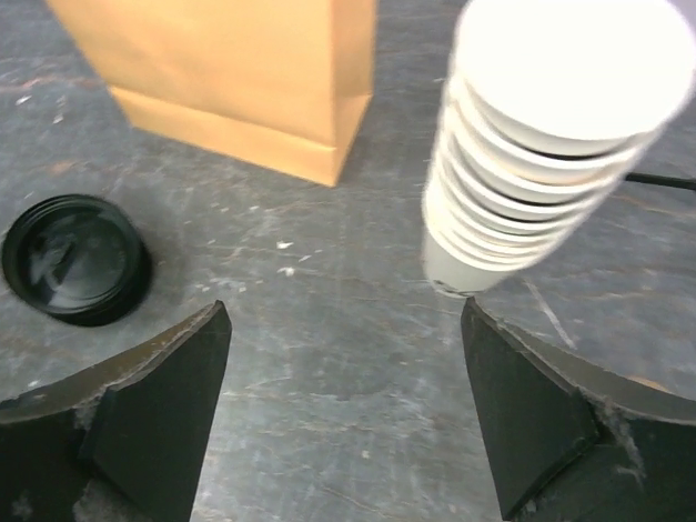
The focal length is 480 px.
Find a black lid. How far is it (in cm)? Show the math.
Position in the image: (76, 254)
Endpoints: (50, 316), (107, 202)
Size in the image = √((107 - 50)² + (316 - 202)²) = 127 px
Physical size ≈ 9.0 cm
Distance from the camera = focal length · physical size / size in the image = 480 · 9.0 / 127 = 34.0 cm
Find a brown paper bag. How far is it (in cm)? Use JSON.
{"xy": [232, 68], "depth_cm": 33.7}
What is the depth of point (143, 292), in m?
0.39
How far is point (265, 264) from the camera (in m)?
0.41
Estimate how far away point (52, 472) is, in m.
0.06
